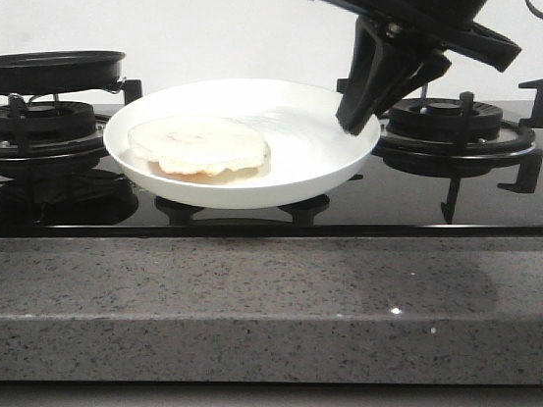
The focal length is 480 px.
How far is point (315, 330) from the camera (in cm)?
23.3
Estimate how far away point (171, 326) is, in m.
0.233
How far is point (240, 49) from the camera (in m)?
0.754
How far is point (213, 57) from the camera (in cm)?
76.1
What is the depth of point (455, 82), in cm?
76.8
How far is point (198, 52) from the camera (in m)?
0.760
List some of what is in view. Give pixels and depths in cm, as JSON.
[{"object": "white round plate", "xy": [209, 138], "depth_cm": 42.4}, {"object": "fried egg", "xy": [209, 138], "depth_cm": 42.4}, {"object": "black glass gas cooktop", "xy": [35, 165], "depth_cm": 44.9}]
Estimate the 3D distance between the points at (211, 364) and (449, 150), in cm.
32.3
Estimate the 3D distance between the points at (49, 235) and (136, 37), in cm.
53.8
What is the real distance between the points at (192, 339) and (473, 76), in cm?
73.1
